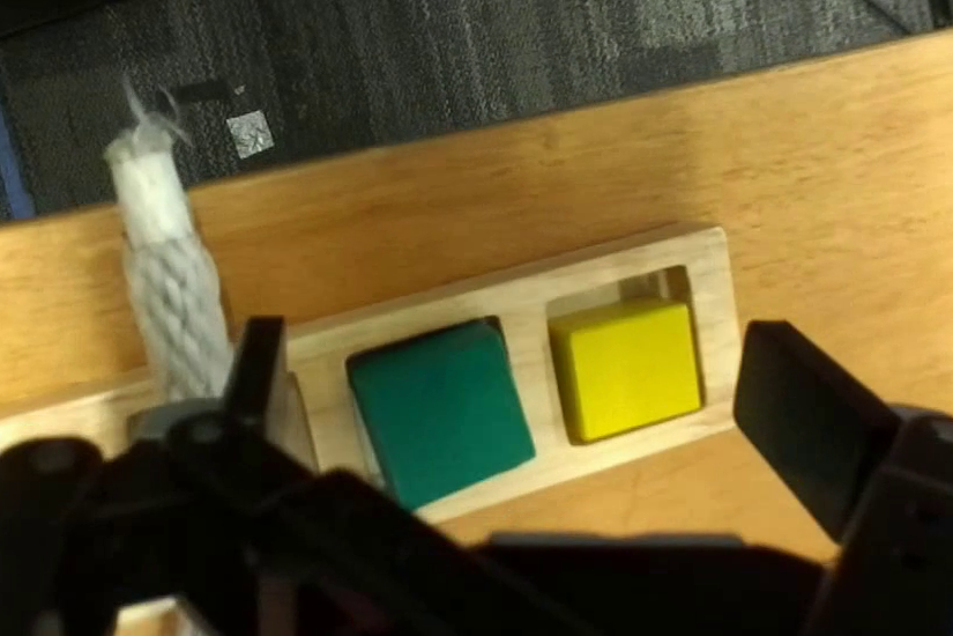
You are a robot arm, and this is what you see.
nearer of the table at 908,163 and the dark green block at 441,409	The dark green block
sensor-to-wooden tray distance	214 mm
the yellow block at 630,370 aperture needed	37 mm
